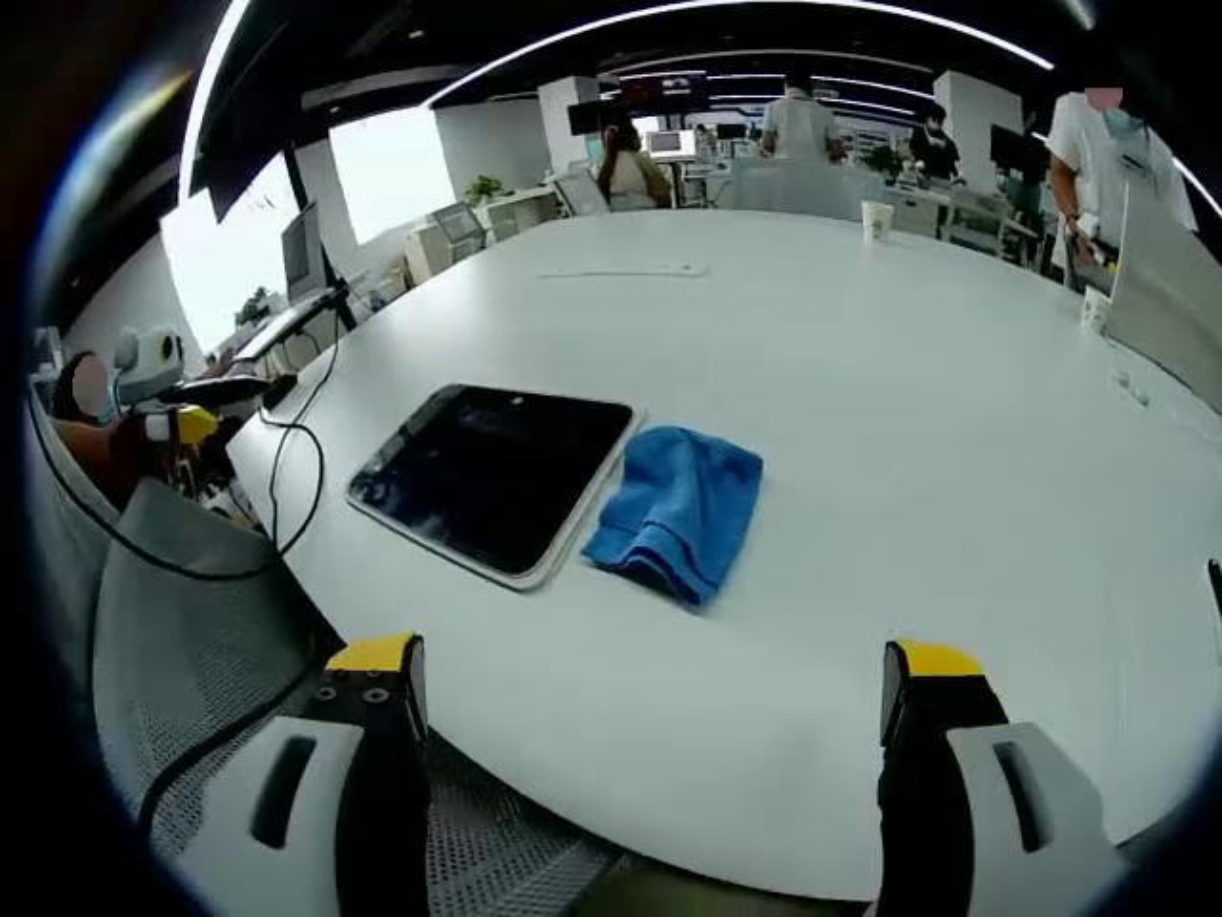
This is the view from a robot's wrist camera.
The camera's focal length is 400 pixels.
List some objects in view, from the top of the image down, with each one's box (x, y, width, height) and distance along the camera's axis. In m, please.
computer monitor: [647, 132, 35, 21], 2.190 m
gray mesh chair: [731, 157, 151, 65], 0.878 m
gray mesh chair: [556, 168, 55, 48], 1.789 m
green potted plant: [464, 174, 40, 34], 3.409 m
white paper cup: [861, 201, 33, 44], 0.600 m
gray mesh chair: [430, 203, 55, 61], 2.795 m
black tablet: [348, 384, 290, 204], 0.264 m
blue cloth: [582, 426, 180, 180], 0.196 m

